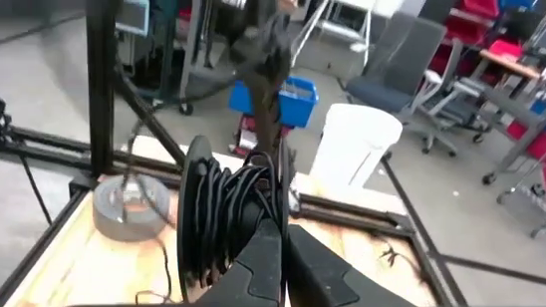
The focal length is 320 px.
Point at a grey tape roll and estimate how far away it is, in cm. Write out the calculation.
Pixel: (143, 225)
Opposite edges: (94, 208), (168, 208)
Span in pixels = 168 - 94 = 74 px
True span: about 12.5 cm
Depth = focal length * true span / span in pixels = 320 * 12.5 / 74 = 54.1 cm
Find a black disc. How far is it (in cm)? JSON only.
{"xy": [198, 153], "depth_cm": 12.6}
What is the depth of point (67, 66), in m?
2.736
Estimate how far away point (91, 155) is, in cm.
66.6
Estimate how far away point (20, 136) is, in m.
0.695
